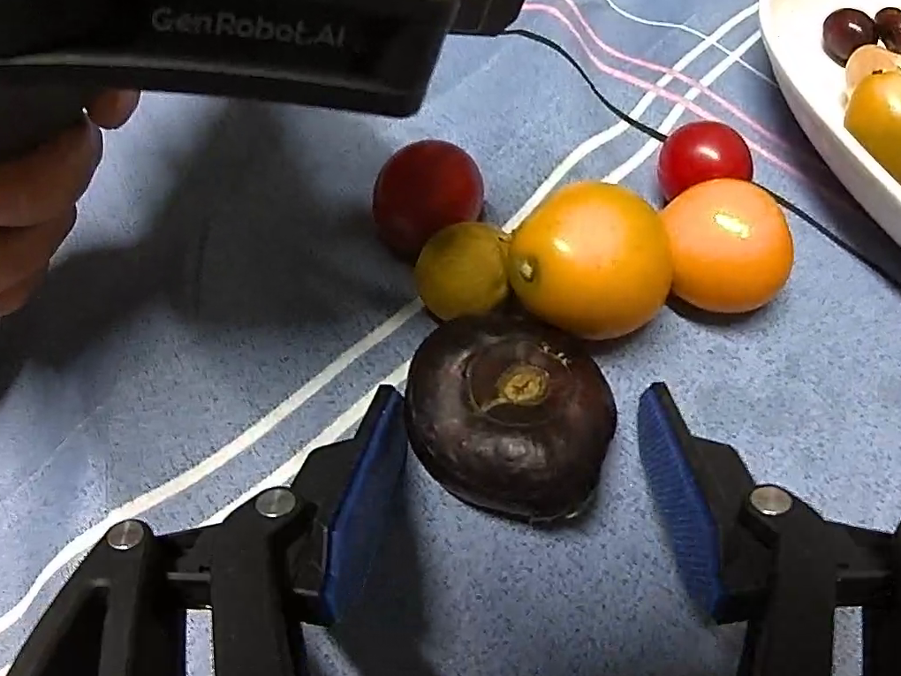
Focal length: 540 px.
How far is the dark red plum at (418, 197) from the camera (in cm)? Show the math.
True size ≈ 3.2 cm
Edge pixels: (376, 225), (474, 161)
Size in the image = √((474 − 376)² + (225 − 161)²) = 117 px
Depth = focal length × true size ÷ size in the image = 540 × 3.2 ÷ 117 = 14.8 cm
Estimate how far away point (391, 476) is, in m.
0.10
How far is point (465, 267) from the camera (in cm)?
12.7
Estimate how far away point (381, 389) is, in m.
0.12
